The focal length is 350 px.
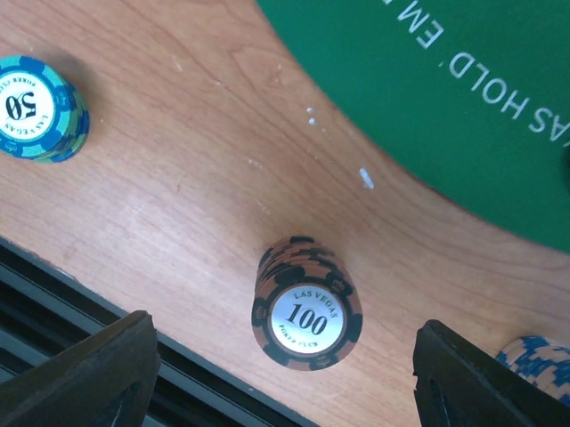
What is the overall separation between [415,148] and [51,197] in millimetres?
169

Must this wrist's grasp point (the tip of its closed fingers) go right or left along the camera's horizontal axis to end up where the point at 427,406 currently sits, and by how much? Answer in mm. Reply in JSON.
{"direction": "right", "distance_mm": 34}

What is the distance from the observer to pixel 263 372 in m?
0.171

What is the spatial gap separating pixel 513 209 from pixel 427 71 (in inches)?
2.86

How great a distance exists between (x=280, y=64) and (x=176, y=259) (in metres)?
0.101

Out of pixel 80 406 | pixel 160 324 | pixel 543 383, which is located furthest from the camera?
pixel 160 324

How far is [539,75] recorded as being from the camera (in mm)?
148

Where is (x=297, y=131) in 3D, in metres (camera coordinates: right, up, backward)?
(0.005, 0.036, -0.156)

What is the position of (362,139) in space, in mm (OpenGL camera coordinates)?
(34, 33, -155)

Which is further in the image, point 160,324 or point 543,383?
point 160,324

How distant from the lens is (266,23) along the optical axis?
5.90 inches

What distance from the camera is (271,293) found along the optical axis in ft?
0.402

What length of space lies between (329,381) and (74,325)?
12.8cm

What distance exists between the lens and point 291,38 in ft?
0.489

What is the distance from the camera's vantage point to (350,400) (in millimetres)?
172

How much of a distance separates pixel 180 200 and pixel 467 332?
0.491ft

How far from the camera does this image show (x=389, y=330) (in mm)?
167

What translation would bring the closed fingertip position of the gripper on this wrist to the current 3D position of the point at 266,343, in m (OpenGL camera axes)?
(-0.008, -0.013, -0.029)

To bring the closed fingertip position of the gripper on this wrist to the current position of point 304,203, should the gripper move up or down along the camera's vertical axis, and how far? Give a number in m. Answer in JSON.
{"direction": "up", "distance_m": 0.038}

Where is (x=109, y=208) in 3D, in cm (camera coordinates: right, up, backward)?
(-8.2, 0.2, -16.2)

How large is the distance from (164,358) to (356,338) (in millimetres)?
104

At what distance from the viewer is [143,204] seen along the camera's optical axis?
0.530 feet

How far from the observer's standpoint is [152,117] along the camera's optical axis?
15.6 cm

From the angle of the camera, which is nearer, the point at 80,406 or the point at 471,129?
the point at 80,406

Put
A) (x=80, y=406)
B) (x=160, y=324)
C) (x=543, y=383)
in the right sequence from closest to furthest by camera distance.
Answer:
1. (x=80, y=406)
2. (x=543, y=383)
3. (x=160, y=324)

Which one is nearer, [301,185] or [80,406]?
[80,406]

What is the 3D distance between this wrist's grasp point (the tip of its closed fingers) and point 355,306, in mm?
36
